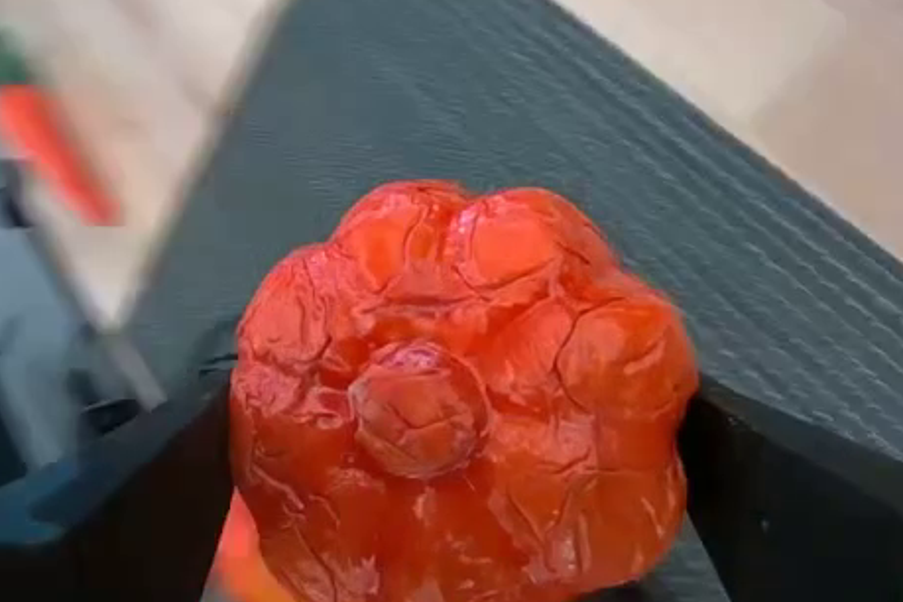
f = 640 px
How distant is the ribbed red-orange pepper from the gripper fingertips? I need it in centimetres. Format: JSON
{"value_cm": 2}
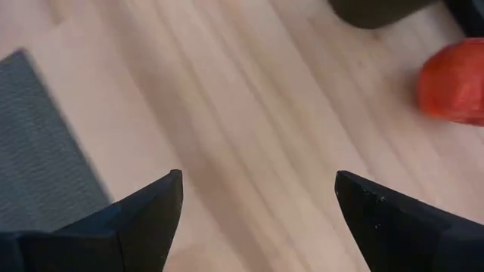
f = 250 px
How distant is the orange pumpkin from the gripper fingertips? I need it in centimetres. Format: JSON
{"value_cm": 17}
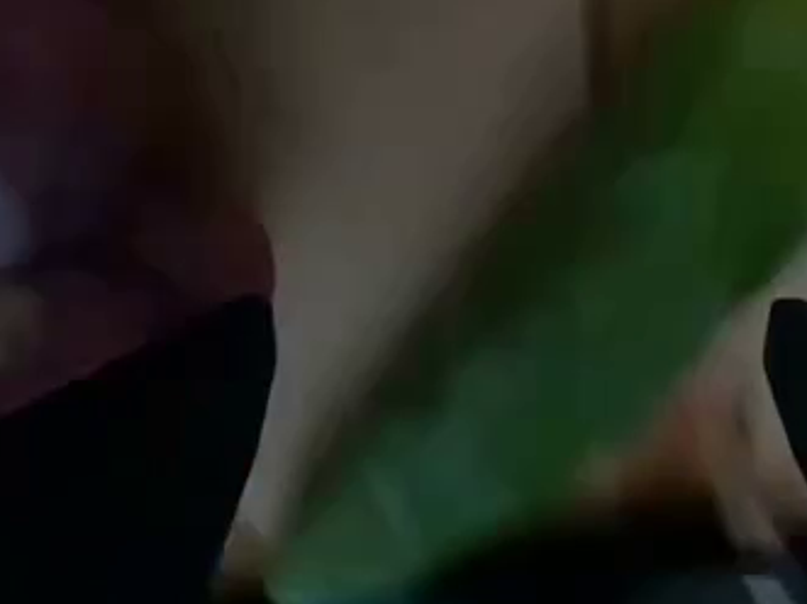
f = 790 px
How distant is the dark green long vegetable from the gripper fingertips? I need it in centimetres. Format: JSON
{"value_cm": 4}
